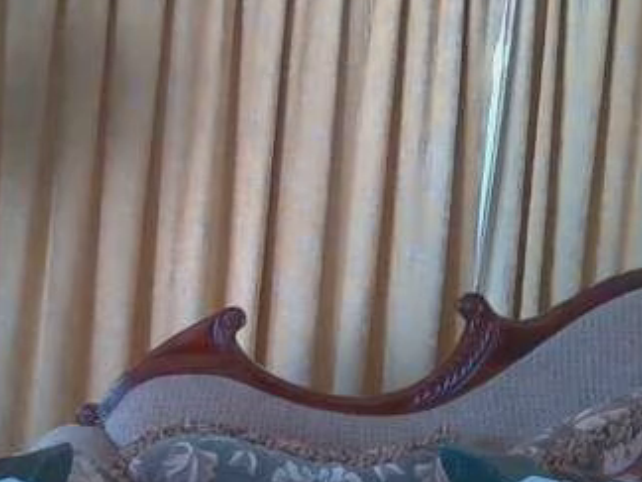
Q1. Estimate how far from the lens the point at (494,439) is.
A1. 69.0in

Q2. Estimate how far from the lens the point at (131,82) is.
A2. 90.9in

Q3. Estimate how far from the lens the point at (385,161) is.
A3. 92.8in

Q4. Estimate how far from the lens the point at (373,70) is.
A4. 92.9in

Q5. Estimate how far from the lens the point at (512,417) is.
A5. 70.2in

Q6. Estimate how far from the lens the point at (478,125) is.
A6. 93.6in

